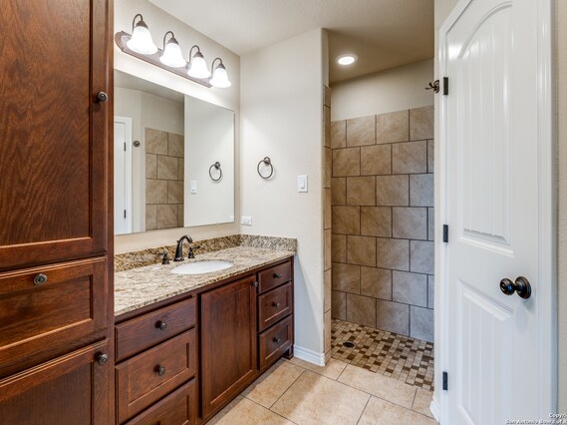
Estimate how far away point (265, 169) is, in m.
2.333
